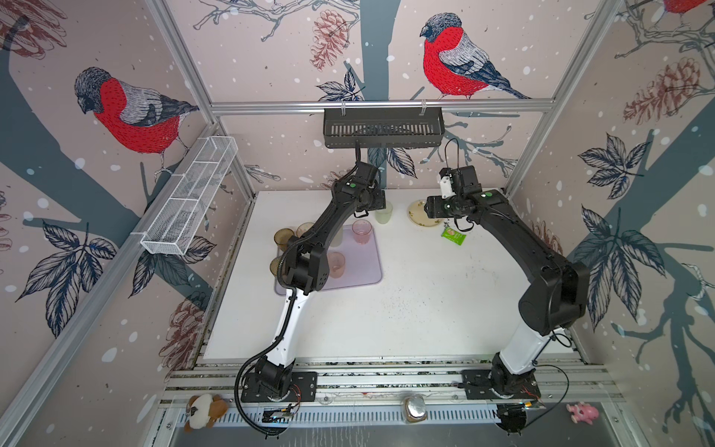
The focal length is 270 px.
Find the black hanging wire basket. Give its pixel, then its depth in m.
(343, 127), 0.952 m
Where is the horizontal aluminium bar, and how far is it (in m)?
(476, 104), 0.929 m
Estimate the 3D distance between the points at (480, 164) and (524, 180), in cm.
20.4
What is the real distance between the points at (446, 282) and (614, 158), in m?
0.586
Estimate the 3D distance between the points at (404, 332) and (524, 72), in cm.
92.0
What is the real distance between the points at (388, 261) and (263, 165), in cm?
66.6
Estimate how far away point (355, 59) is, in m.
0.861
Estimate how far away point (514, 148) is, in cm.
110.0
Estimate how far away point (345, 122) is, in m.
0.955
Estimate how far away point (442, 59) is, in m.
0.862
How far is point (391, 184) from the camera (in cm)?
124.8
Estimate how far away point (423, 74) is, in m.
0.897
